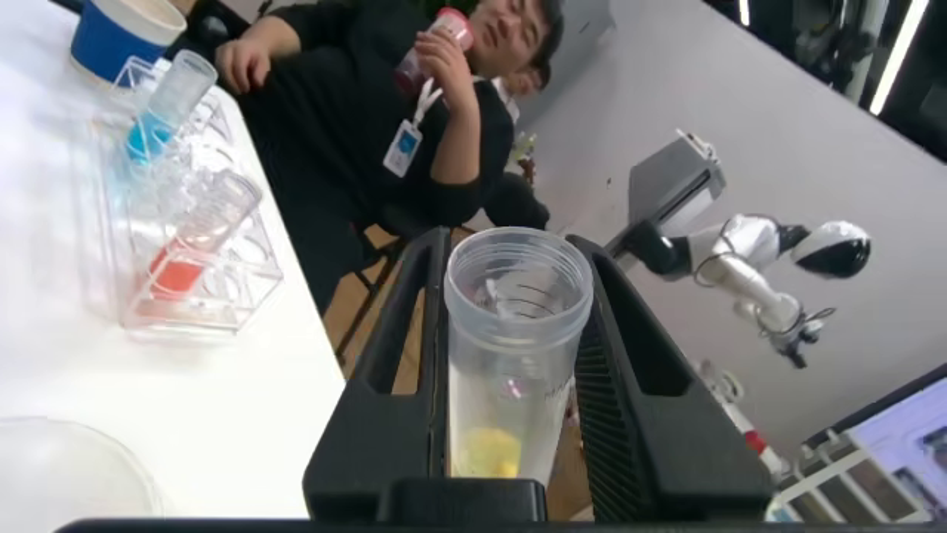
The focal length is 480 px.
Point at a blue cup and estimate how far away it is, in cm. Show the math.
Pixel: (126, 28)
Edge pixels: (73, 41), (172, 41)
Apparent size = 172 - 73 = 99 px
Real size: about 9.1 cm
Distance from the camera = focal length * real size / apparent size = 480 * 9.1 / 99 = 44.1 cm
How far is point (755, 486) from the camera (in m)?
0.069
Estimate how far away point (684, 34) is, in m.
3.254
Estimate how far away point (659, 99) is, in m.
3.281
